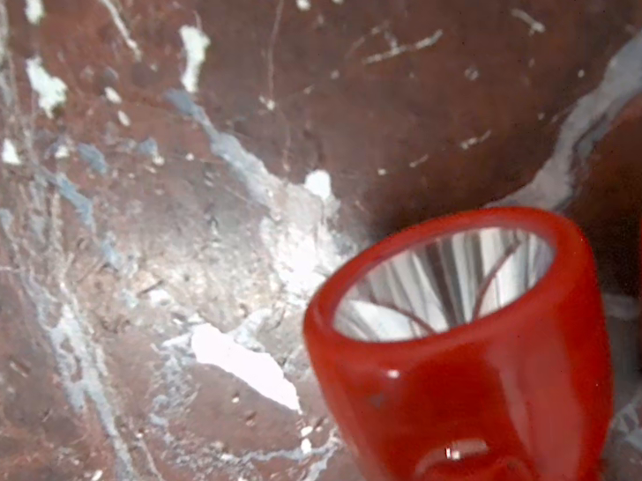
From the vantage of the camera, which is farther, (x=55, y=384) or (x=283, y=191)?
(x=55, y=384)

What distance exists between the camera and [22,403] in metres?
0.150

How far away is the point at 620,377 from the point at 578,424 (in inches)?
1.76

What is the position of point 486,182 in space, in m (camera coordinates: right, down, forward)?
(0.031, -0.010, 0.108)

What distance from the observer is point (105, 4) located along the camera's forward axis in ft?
0.373

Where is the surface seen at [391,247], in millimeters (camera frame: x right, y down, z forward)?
(13, 1, 102)

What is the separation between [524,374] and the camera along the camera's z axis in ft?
0.242

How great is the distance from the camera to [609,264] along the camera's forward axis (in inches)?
4.20

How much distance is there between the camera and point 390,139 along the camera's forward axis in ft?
0.359

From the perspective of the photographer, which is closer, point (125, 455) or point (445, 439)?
point (445, 439)

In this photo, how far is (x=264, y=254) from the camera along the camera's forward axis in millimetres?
123

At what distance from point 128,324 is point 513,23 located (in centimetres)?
9.6

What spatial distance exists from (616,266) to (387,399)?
58mm

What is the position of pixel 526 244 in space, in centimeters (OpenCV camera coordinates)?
(3.2, 0.1, 8.9)

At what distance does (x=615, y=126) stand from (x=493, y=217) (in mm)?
27

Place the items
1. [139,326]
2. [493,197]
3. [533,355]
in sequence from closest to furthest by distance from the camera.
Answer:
[533,355], [493,197], [139,326]

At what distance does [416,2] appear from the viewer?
101 mm

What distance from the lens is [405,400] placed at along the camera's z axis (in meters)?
0.077

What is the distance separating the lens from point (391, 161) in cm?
11.1

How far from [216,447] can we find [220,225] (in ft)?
0.169

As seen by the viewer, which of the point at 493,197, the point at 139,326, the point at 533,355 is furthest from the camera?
the point at 139,326

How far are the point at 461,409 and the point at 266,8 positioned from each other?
7.0 cm

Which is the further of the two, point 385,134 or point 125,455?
point 125,455
